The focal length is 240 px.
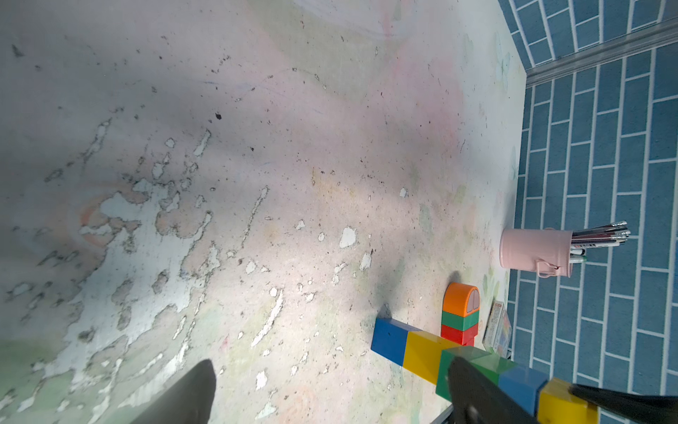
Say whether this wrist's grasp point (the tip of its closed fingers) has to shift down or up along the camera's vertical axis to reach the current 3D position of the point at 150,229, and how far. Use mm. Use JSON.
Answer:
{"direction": "up", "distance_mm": 49}

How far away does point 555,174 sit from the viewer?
2.122ft

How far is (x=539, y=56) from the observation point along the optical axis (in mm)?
637

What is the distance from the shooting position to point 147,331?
0.415ft

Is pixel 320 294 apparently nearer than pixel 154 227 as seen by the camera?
No

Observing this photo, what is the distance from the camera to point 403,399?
0.303m

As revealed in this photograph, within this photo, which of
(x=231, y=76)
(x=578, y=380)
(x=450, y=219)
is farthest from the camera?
(x=578, y=380)

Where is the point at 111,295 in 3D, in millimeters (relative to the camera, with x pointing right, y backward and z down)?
(-108, -116, 31)

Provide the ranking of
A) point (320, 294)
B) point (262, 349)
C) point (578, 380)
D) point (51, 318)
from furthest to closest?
1. point (578, 380)
2. point (320, 294)
3. point (262, 349)
4. point (51, 318)

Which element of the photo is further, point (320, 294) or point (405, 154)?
point (405, 154)

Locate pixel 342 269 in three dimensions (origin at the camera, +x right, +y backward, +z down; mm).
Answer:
(10, -219, 37)

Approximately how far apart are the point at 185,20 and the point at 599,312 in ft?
2.913

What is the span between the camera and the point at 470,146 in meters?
0.408

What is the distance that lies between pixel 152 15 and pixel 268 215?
11.5cm

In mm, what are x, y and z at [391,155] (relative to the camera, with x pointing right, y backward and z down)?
(66, -260, -73)

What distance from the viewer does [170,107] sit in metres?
0.128

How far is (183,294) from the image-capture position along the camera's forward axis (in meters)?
0.137

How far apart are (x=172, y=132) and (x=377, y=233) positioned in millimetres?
190

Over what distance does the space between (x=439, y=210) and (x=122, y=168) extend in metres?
0.341

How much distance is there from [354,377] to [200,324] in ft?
0.536

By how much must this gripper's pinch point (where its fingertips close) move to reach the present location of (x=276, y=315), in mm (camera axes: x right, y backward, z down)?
(-41, -81, 11)

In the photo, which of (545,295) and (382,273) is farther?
(545,295)

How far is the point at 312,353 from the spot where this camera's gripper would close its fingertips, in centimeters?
11.8

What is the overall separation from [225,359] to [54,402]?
74 millimetres

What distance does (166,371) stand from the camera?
0.436 feet

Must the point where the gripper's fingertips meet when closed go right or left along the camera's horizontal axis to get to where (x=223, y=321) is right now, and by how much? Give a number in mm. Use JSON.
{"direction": "left", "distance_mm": 69}

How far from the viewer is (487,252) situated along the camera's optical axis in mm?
498
